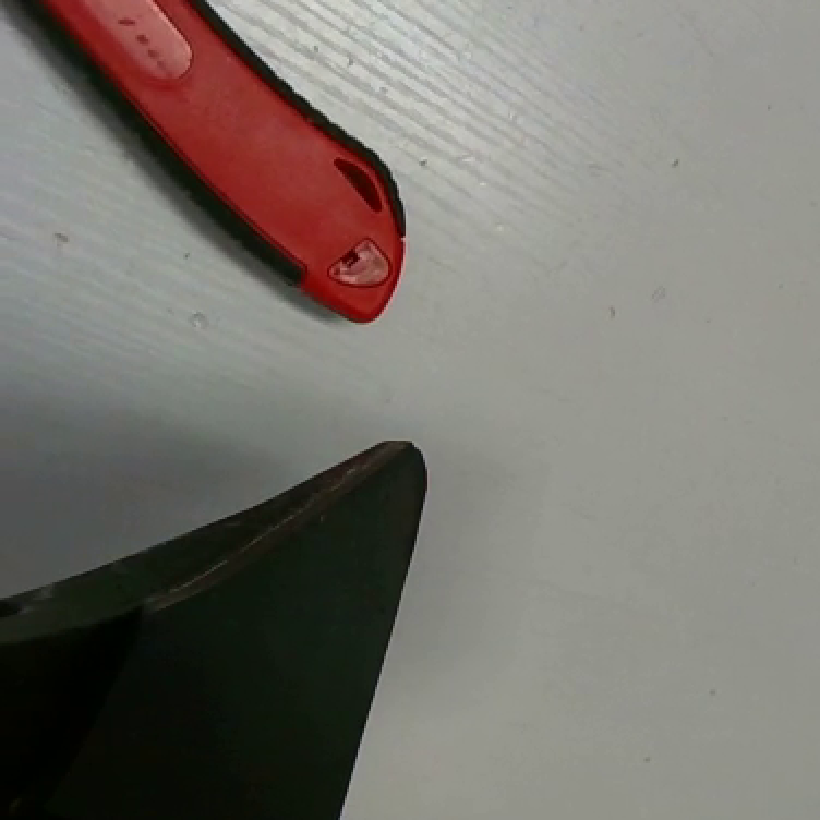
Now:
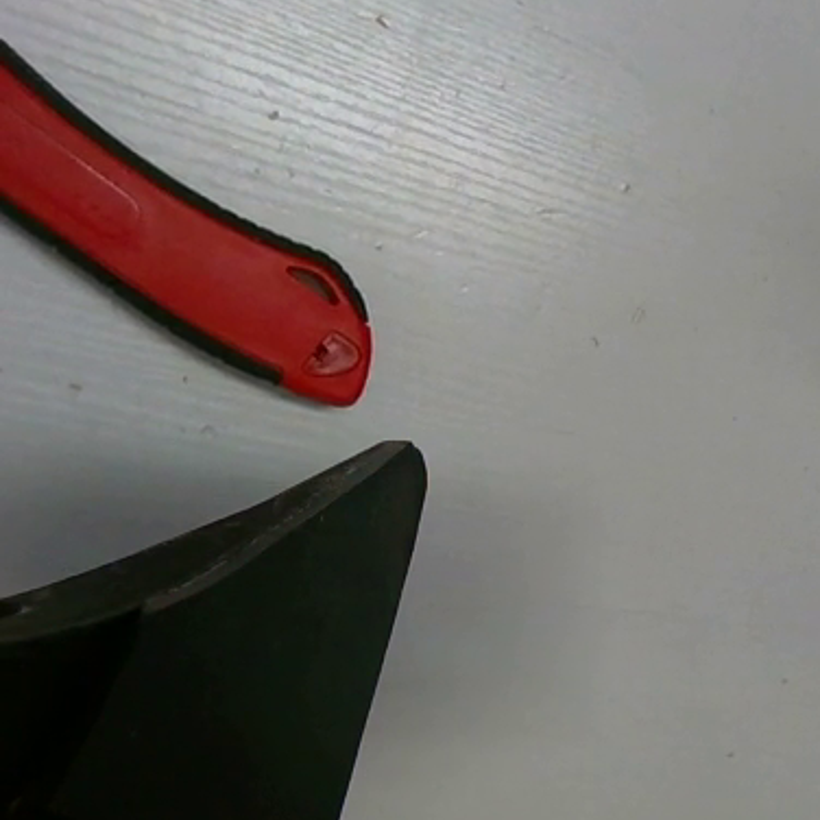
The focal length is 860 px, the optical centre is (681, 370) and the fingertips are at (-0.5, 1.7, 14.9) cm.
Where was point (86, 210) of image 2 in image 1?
[133, 40]
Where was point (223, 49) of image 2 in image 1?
out of view
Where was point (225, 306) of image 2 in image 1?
[262, 185]
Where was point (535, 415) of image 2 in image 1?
[538, 375]
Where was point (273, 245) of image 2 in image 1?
[325, 131]
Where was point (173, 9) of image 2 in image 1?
out of view
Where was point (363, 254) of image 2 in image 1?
[404, 165]
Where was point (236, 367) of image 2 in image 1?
[254, 254]
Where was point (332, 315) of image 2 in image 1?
[371, 221]
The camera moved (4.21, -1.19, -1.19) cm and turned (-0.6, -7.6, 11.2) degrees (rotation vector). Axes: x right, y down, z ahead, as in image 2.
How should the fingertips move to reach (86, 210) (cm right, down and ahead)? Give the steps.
In image 1: (133, 40)
Lens distortion: small
Without the rotation = (133, 40) rotated by (0.6, 7.6, -11.2) degrees = (231, 149)
Disparity in x = 231 - 86 = 145 px
Pixels from centre = 231 - 681 = -450 px
Depth = (focal length · move right - pixels from centre · move ahead) / disparity = (860 · 4.21 - (-450) · (-1.19)) / 145 = (3620.6 - 535.5) / 145 = 3085.1 / 145 = 21.3 cm
Right of the camera ≈ -15.0 cm
Down from the camera ≈ -4.0 cm
Offset = (right, down, depth) - fingertips = (-15.0, -4.0, 21.3) - (-0.5, 1.7, 14.9) = (-14.5, -5.7, 6.4) cm
Between the fingers? no
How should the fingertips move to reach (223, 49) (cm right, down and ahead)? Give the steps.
In image 1: out of view, so can't triangulate
Depth ≈ 23.7 cm
Right of the camera ≈ -12.8 cm
Down from the camera ≈ -9.0 cm
Offset = (right, down, depth) - fingertips = (-12.8, -9.0, 23.7) - (-0.5, 1.7, 14.9) = (-12.3, -10.7, 8.8) cm
Between the fingers? no
